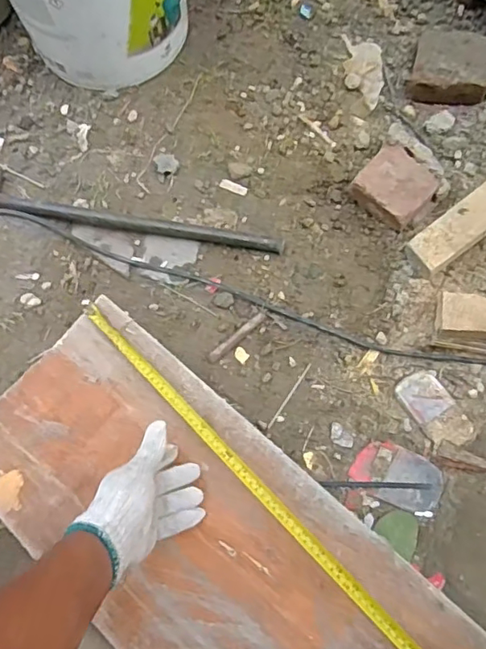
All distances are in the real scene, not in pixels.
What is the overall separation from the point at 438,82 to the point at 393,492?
2.070ft

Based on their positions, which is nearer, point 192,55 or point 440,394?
point 440,394

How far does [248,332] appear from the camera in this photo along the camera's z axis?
31.42 inches

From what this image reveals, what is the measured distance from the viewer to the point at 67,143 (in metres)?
0.92

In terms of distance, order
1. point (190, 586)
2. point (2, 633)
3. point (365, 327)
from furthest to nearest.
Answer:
1. point (365, 327)
2. point (190, 586)
3. point (2, 633)

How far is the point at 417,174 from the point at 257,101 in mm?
302

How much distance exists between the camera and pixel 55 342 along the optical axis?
80.2 cm

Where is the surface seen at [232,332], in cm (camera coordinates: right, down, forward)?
(-1.6, 1.2, 80.2)

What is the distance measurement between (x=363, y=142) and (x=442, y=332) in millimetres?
339

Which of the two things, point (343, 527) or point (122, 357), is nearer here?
point (343, 527)

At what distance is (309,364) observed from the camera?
78.1 cm

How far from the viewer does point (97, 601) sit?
46.8 centimetres

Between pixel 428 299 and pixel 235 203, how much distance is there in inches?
13.01

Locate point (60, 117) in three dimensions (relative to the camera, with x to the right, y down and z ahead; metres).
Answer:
(-0.303, -0.341, 0.940)

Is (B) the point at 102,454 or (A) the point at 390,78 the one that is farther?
(A) the point at 390,78

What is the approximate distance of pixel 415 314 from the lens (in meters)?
0.80

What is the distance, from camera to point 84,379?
762mm

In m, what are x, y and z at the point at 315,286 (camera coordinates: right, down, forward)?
(0.108, -0.056, 0.821)

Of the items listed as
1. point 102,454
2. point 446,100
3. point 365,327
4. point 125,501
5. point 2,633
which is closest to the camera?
point 2,633

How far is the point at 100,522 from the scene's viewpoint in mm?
518

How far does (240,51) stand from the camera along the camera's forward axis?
0.98 meters

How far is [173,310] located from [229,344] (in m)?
0.10

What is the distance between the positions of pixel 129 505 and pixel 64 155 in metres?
0.62
